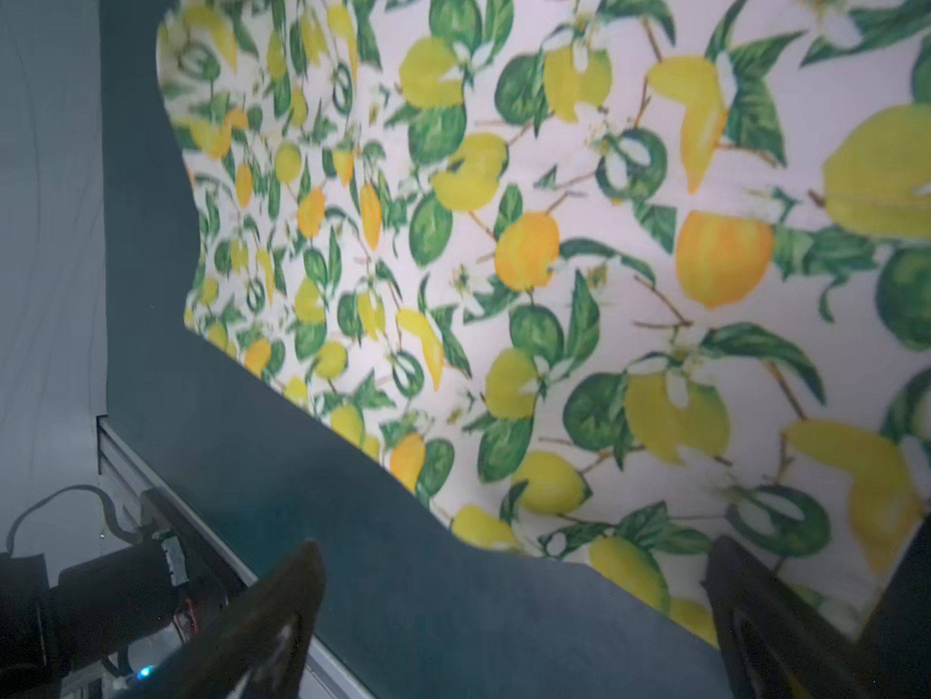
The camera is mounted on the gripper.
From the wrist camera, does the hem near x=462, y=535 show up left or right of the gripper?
Pretty sure it's left.

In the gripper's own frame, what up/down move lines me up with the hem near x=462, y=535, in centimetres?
Go 3.6 cm down.

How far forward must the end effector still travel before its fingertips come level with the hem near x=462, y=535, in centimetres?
The hem near x=462, y=535: 3.6 cm.

